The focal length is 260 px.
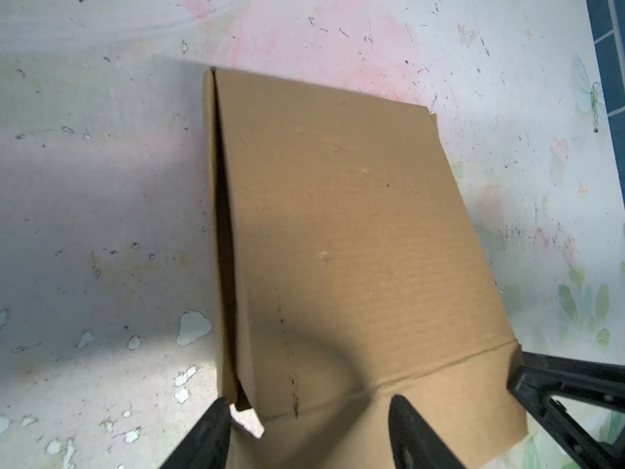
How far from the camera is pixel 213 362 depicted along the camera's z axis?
163mm

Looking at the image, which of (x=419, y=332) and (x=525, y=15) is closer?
(x=419, y=332)

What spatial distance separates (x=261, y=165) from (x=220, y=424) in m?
0.101

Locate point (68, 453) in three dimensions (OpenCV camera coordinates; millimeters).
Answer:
(-131, 109, 129)

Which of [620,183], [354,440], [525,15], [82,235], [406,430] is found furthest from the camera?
[620,183]

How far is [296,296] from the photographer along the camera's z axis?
0.111 m

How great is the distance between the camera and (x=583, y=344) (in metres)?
0.332

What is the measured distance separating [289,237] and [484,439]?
0.133m

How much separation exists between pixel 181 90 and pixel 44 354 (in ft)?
0.551

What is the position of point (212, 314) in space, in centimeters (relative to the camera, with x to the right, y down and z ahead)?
(-6.5, 4.9, 16.8)

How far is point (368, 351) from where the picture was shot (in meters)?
0.112

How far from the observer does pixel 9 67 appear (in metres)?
0.151

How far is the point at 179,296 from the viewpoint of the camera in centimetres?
16.3

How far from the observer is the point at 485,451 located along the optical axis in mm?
123

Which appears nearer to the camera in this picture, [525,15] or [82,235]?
[82,235]

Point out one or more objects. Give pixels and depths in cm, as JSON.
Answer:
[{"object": "box", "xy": [349, 243], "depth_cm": 13.0}]

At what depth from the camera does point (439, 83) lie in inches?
11.50

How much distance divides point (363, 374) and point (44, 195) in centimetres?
19.1
